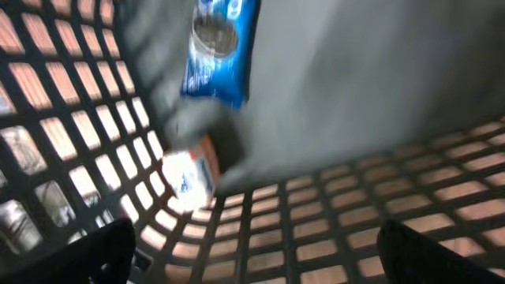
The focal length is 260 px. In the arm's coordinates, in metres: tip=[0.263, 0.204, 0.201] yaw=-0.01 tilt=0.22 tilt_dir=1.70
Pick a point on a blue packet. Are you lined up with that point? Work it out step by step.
Blue packet: pixel (223, 16)
Where the gripper would land: (258, 133)
Offset right in the picture ~ -0.032 m
Offset up in the picture ~ 0.109 m
Picture right, in the arm's axes = (cos(yaw), sin(yaw)) = (cos(-0.01), sin(-0.01)) = (1.000, -0.010)
Picture up, in the arm's axes = (-sin(yaw), cos(yaw)) = (0.010, 1.000)
Move = offset right * picture right + offset up * picture up = -0.032 * (1.000, -0.010) + 0.109 * (0.010, 1.000) = (-0.031, 0.109) m
Goal = tip + move = (0.263, 0.204) + (-0.031, 0.109) = (0.232, 0.313) m
Distance to move = sqrt((-0.031)**2 + 0.109**2) = 0.113 m
Lined up (within 0.02 m)? 0.113 >= 0.02, so no
